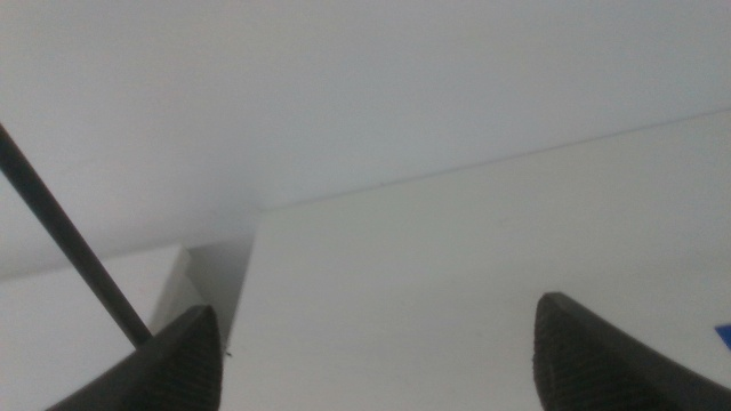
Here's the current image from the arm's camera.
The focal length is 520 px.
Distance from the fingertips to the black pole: 0.383 m.
